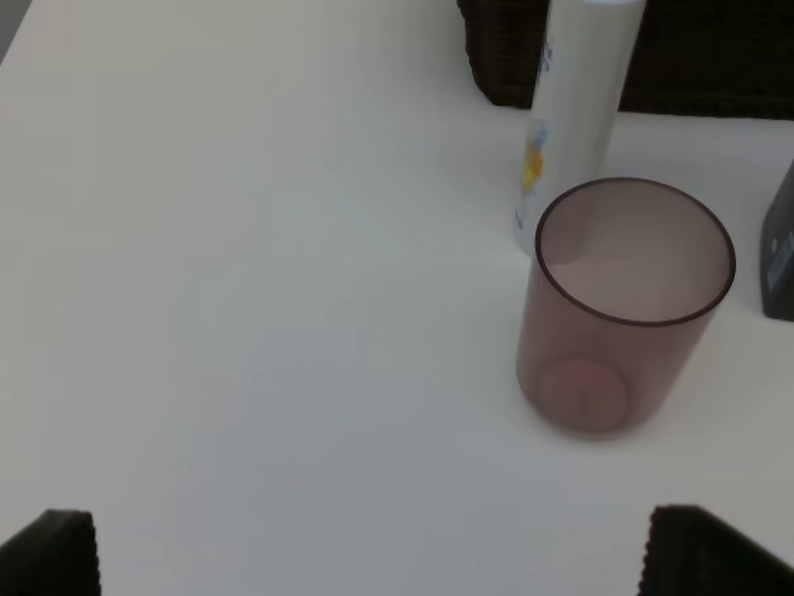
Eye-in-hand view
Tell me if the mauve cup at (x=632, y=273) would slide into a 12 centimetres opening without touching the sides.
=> yes
